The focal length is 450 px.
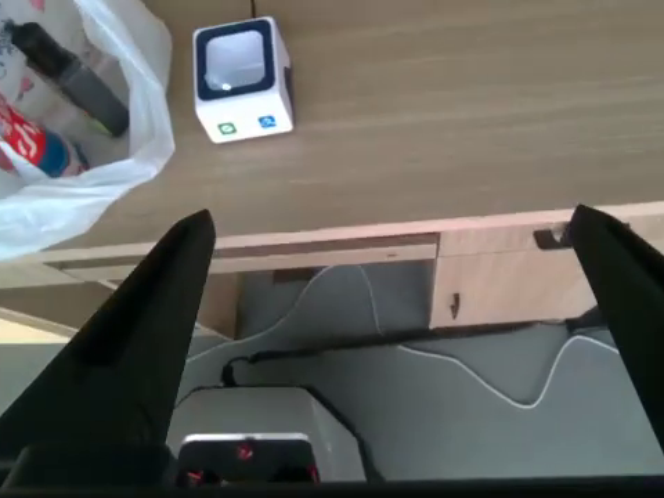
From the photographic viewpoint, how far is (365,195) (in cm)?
47.5

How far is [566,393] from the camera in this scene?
1.032 meters

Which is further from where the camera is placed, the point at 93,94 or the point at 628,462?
the point at 628,462

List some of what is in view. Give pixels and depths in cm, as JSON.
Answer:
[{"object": "scanner", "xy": [242, 80], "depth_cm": 48.3}, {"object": "floor", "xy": [465, 379], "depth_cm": 108.2}]

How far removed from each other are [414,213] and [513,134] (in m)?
0.140

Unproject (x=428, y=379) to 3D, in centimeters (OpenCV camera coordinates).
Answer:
(23.5, 31.8, 109.6)

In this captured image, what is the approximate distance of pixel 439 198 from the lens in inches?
18.07

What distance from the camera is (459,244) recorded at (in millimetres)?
545

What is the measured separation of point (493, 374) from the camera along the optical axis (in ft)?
3.530

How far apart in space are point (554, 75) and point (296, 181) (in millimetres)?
310

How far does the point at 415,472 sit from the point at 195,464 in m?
0.485

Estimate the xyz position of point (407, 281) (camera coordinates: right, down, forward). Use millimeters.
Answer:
(195, 83, 1161)

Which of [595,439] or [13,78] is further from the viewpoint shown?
[595,439]

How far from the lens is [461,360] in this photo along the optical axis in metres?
1.101

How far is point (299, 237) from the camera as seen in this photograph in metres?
0.476

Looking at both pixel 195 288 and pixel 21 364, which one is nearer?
pixel 195 288

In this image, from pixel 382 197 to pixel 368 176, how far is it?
30 mm

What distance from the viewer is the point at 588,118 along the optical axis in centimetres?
46.5
